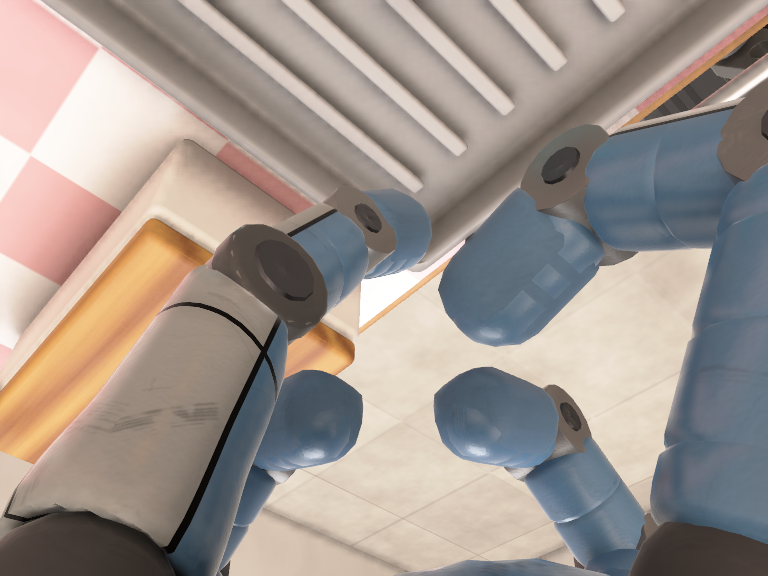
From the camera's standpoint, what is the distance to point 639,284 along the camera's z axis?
157.4 centimetres

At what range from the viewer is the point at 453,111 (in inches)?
18.33

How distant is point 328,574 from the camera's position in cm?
230.3

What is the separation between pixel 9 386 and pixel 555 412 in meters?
0.505

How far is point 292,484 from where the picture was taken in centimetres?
216.8

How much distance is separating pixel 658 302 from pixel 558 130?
1290 mm

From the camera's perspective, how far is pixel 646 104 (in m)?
0.466

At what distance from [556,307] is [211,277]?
0.044 meters

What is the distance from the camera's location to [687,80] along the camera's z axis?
1.504 ft

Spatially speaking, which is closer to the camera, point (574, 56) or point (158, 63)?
point (158, 63)

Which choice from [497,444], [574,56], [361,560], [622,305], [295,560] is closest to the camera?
[497,444]

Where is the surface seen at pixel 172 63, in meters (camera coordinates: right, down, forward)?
(-0.137, -0.146, 0.423)

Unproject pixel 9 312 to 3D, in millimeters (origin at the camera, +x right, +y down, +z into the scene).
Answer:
(-347, 23, 605)

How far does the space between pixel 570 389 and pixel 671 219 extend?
6.101ft

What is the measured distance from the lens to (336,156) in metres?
0.490

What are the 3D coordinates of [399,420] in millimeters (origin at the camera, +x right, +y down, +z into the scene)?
(46, 393, 1935)

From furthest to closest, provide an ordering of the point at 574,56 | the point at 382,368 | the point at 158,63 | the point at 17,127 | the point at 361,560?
the point at 361,560, the point at 382,368, the point at 17,127, the point at 574,56, the point at 158,63

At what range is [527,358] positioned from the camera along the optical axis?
175.2 cm

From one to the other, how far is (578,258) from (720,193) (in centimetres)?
2.1

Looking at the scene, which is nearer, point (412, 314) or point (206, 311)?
point (206, 311)

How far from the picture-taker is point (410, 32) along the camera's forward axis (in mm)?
428

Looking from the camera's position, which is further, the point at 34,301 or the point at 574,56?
the point at 34,301

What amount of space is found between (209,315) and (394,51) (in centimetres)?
40.4
